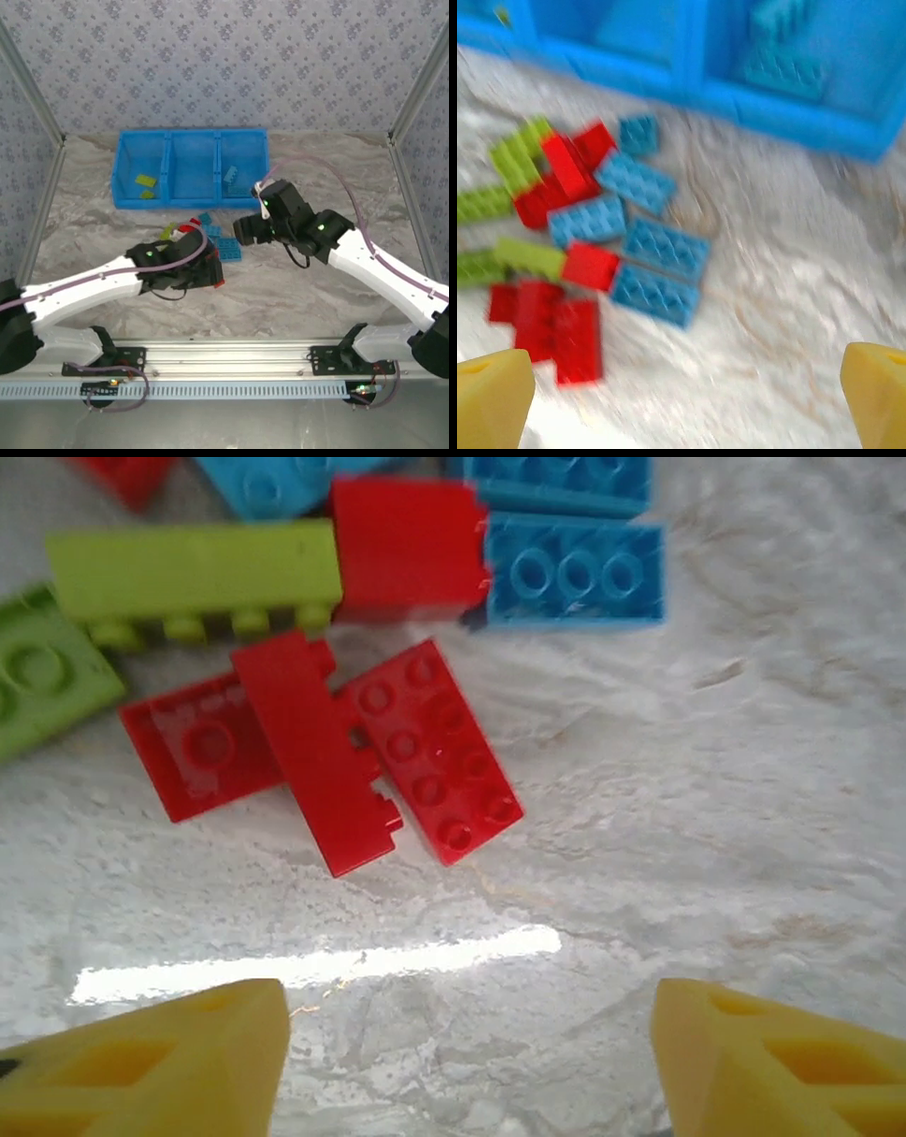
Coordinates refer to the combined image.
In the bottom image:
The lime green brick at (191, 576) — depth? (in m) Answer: Roughly 0.132 m from the viewpoint.
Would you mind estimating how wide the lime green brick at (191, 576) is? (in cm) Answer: Close to 2.6 cm.
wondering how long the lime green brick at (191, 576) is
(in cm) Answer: Maybe 6.3 cm.
